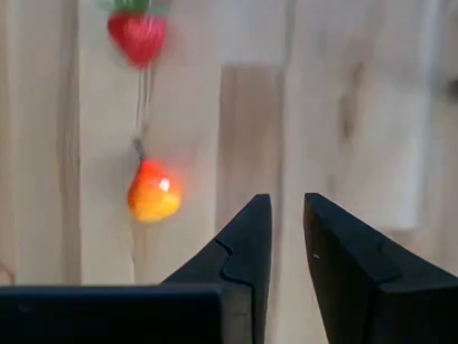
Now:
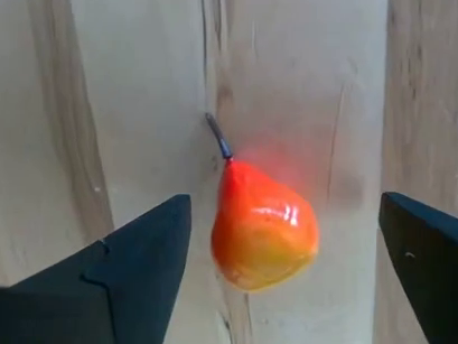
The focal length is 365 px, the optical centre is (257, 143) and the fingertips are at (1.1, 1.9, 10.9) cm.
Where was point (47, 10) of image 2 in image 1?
[68, 79]
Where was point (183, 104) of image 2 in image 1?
[125, 132]
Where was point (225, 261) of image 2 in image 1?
[132, 204]
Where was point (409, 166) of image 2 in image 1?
[230, 168]
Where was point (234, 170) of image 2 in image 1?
[144, 163]
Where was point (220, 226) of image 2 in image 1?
[132, 186]
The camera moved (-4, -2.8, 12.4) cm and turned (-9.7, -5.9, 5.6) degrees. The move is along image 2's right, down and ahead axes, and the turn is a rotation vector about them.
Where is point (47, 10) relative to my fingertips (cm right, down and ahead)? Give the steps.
Match in image 1: (68, 79)
Lens distortion: small
Without the rotation = (68, 79) rotated by (9.7, 5.9, -5.6) degrees = (99, 35)
Shift in x = 99 − 47 = 52 px
Pixels from centre = 99 − 257 = -158 px
Depth = (focal length × move right − pixels from centre × move ahead) ÷ shift = (365 × (-4) − (-158) × 12.4) ÷ 52 = (-1460 − (-1959.2)) ÷ 52 = 499.2 ÷ 52 = 9.6 cm
Right of the camera = (x − centre x) × depth ÷ focal length = (47 − 257) × 9.6 ÷ 365 = -5.5 cm
Down from the camera = (y − centre y) × depth ÷ focal length = (10 − 143) × 9.6 ÷ 365 = -3.5 cm
Offset = (right, down, depth) − fingertips = (-5.5, -3.5, 9.6) − (1.1, 1.9, 10.9) = (-6.6, -5.4, -1.3) cm
Is that point where the fingertips would close? no
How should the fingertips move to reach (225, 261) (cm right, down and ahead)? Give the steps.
Match in image 1: (132, 204)
Lens distortion: small
Without the rotation = (132, 204) rotated by (9.7, 5.9, -5.6) degrees = (178, 150)
Shift in y = 150 − 261 = -111 px
Pixels from centre = 150 − 143 = 7 px
Depth = (focal length × move down − pixels from centre × move ahead) ÷ shift = (365 × (-2.8) − 7 × 12.4) ÷ (-111) = (-1022 − 86.8) ÷ (-111) = -1108.8 ÷ (-111) = 10.0 cm
Right of the camera = (x − centre x) × depth ÷ focal length = (225 − 257) × 10.0 ÷ 365 = -0.9 cm
Down from the camera = (y − centre y) × depth ÷ focal length = (261 − 143) × 10.0 ÷ 365 = 3.2 cm
Offset = (right, down, depth) − fingertips = (-0.9, 3.2, 10.0) − (1.1, 1.9, 10.9) = (-2.0, 1.3, -0.9) cm
Is that point where the fingertips would close? yes
